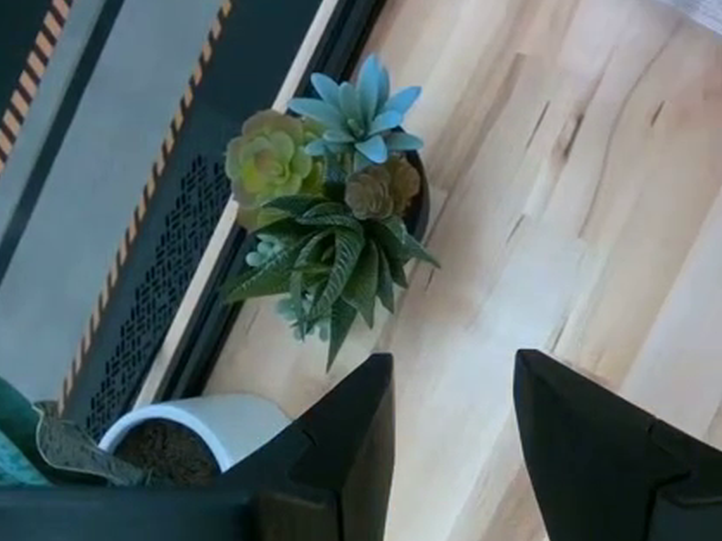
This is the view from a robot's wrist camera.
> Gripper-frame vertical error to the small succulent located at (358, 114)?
Up by 1.5 inches
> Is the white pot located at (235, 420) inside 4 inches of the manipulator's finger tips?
No
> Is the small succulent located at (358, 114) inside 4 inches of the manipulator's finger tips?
No
